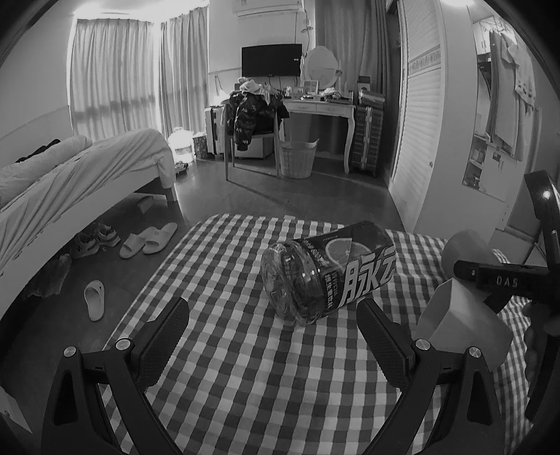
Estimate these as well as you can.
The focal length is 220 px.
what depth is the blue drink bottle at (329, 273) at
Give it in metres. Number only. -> 0.14
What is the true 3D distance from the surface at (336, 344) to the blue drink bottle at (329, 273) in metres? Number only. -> 0.07
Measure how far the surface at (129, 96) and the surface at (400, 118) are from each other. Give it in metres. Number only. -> 3.32
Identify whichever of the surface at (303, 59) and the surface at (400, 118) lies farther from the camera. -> surface at (303, 59)
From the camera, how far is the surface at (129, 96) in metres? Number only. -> 2.01
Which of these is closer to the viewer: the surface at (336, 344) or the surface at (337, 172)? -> surface at (336, 344)
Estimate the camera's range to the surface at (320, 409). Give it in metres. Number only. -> 0.12
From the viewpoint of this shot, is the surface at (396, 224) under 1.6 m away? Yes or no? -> Yes.
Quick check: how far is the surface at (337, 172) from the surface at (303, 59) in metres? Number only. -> 1.38
